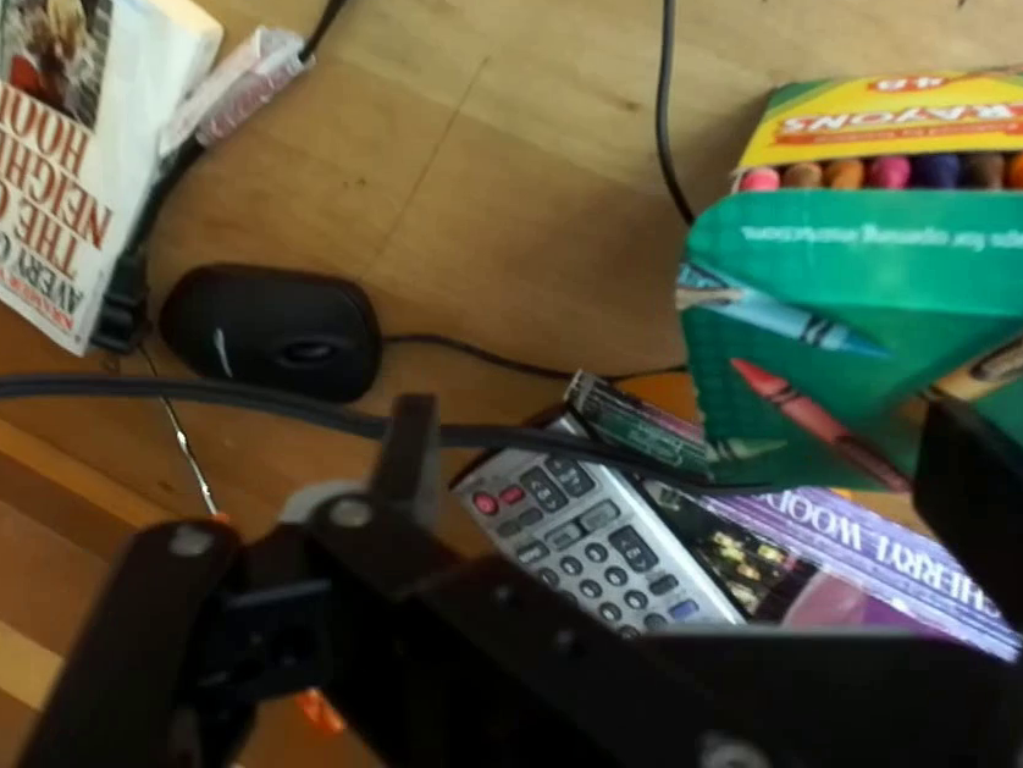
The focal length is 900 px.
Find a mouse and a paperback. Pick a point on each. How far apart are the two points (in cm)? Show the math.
Mouse: pixel (269, 331), depth: about 35.9 cm
Paperback: pixel (49, 121), depth: about 36.0 cm
Gap across the image: about 12.2 cm
Depth gap = 36.0 - 35.9 = 0.1 cm
Straight-line distance = sqrt(gap across the image^2 + depth gap^2) = sqrt(12.2^2 + 0.1^2) = 12.2 cm
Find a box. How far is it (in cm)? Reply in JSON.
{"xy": [921, 121], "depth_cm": 21.0}
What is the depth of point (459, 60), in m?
0.307
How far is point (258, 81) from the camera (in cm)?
32.4
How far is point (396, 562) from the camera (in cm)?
10.4
